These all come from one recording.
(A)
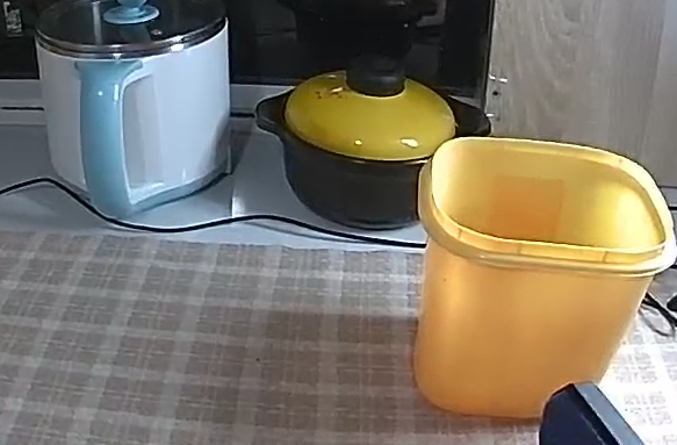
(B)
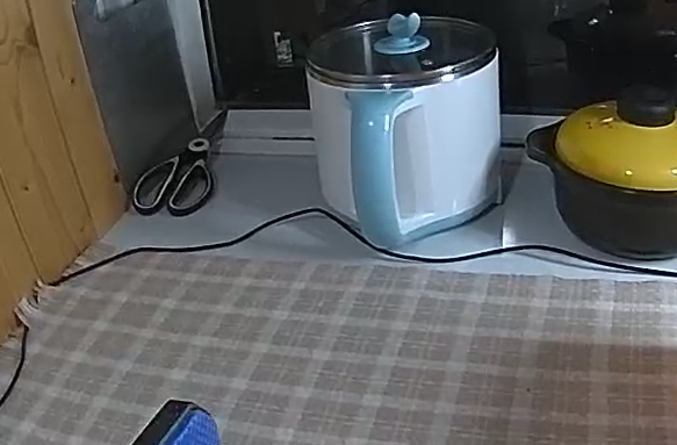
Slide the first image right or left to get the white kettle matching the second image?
right
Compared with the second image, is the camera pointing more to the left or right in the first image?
right
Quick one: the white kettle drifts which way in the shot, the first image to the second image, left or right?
right
